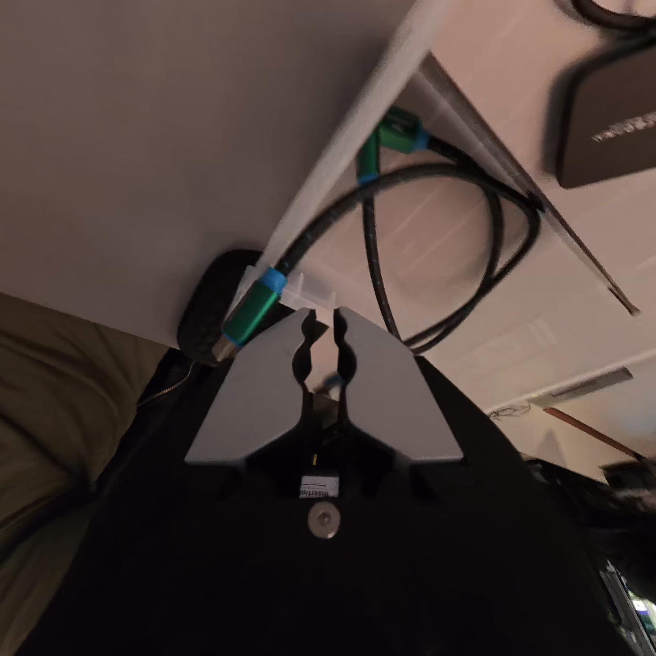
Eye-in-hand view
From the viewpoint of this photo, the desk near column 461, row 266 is nine inches away.
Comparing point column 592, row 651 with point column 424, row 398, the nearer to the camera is point column 592, row 651.
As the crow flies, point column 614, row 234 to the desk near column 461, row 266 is four inches.
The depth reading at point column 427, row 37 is three inches.
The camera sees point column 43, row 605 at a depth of ten inches.
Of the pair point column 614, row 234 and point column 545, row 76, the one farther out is point column 614, row 234.
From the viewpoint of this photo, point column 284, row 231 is four inches away.
